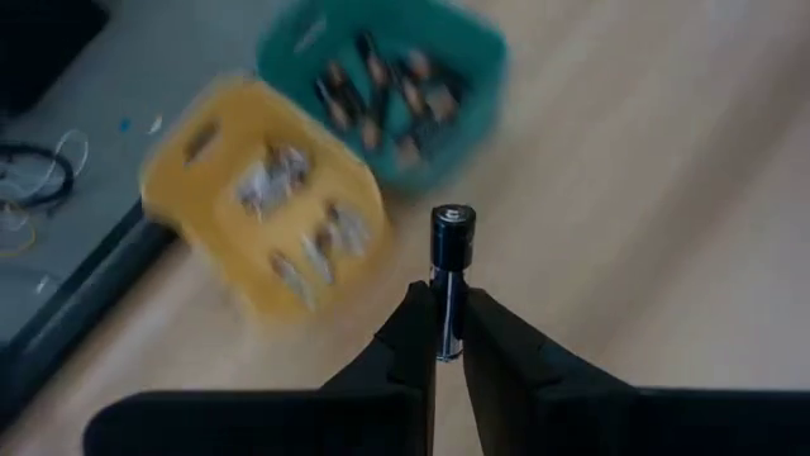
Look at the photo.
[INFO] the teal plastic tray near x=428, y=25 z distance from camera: 259 mm.
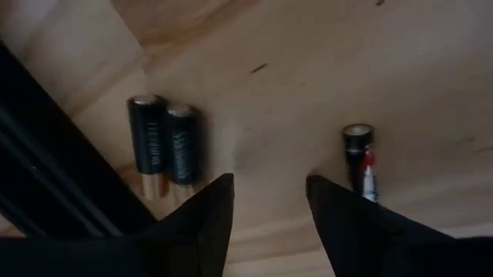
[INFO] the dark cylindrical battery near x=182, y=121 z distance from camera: 100 mm.
